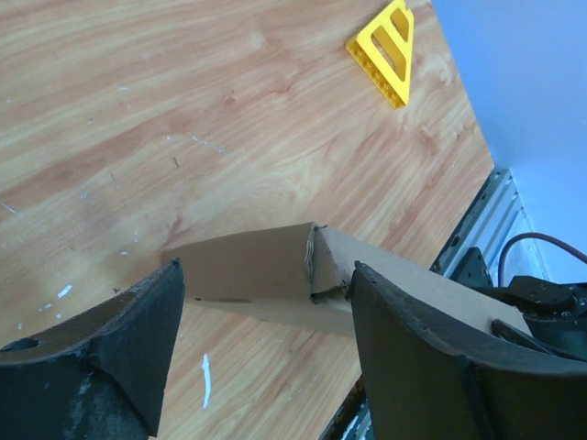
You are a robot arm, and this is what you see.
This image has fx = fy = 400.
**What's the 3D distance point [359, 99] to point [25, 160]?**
0.313 m

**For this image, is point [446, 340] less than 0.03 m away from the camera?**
No

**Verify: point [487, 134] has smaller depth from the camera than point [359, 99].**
No

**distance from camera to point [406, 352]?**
0.091 m

